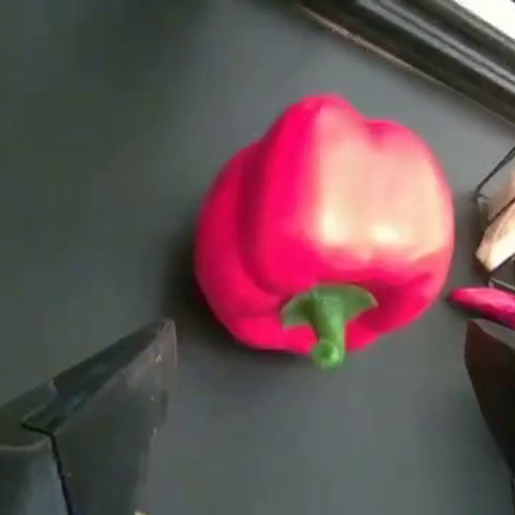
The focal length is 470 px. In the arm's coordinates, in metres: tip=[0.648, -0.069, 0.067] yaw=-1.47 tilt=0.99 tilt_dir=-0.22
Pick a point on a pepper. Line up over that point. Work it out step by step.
Pepper: at (325, 231)
Spot straight below the gripper: (230, 403)
Gap right in the image ~ -0.001 m
Gap up in the image ~ 0.027 m
Image right, in the arm's axes = (cos(yaw), sin(yaw)) = (cos(-1.47), sin(-1.47)) = (0.101, -0.995)
Image up, in the arm's axes = (-sin(yaw), cos(yaw)) = (0.995, 0.101)
Move = gap right * image right + gap up * image up = -0.001 * (0.101, -0.995) + 0.027 * (0.995, 0.101) = (0.027, 0.004) m
Target = tip + move = (0.648, -0.069) + (0.027, 0.004) = (0.675, -0.065) m
Distance to move = sqrt(0.027**2 + 0.004**2) = 0.027 m
Lined up before the move (within 0.02 m)? 0.027 >= 0.02, so no
